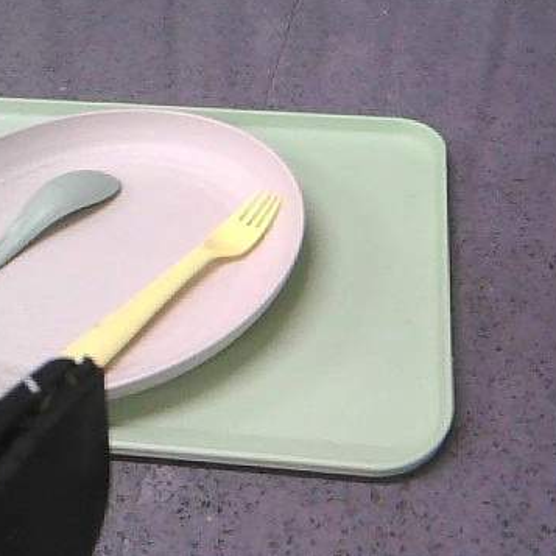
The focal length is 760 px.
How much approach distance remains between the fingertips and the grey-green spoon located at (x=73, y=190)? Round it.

Roughly 32 cm ahead of the tips.

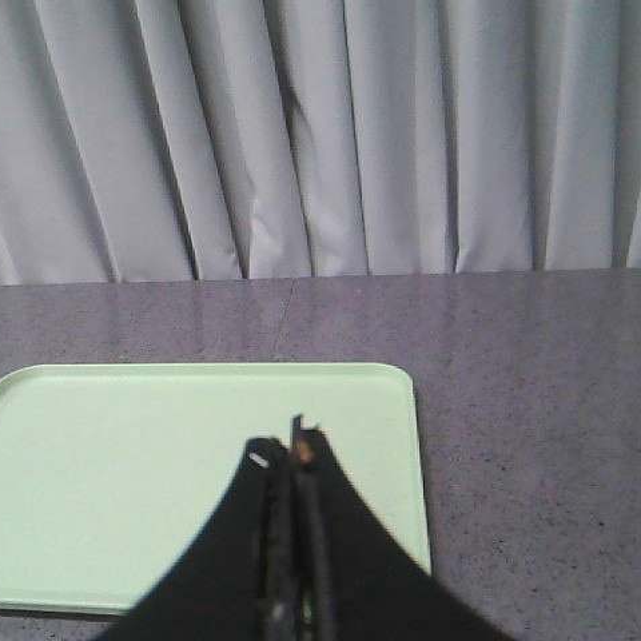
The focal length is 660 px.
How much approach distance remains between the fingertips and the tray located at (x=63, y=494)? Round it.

Roughly 29 cm ahead of the tips.

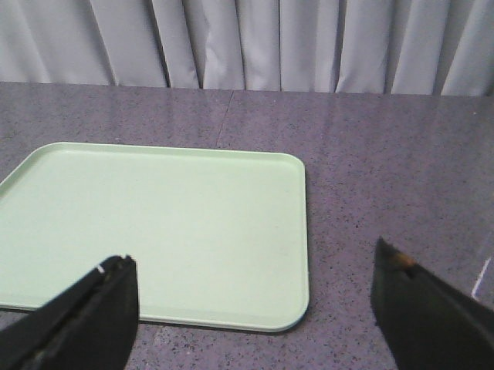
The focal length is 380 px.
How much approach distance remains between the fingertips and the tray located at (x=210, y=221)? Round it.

Roughly 28 cm ahead of the tips.

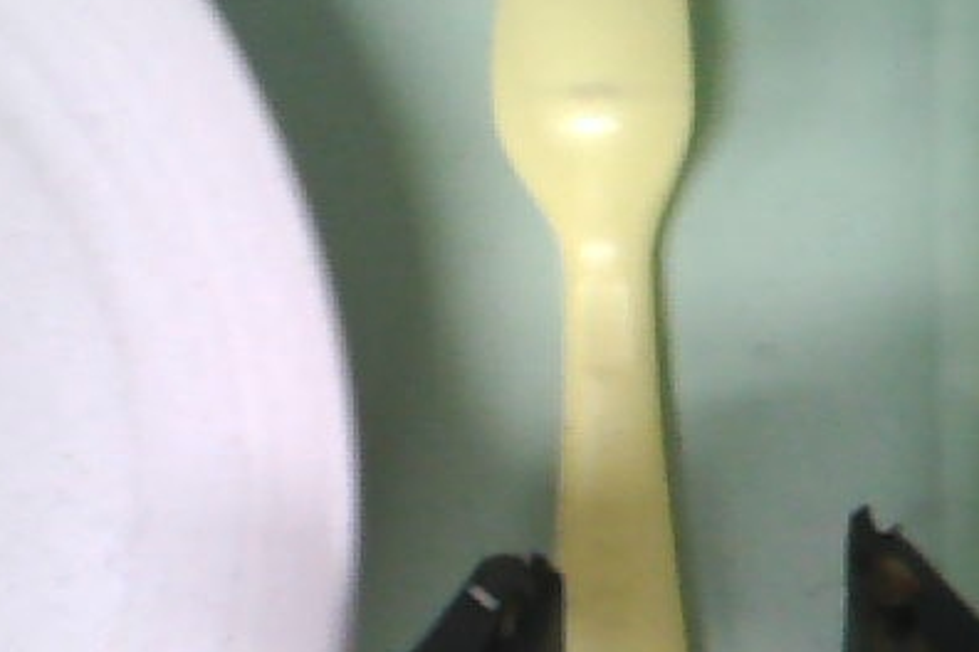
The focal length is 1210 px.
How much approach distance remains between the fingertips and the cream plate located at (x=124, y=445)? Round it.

Roughly 5 cm ahead of the tips.

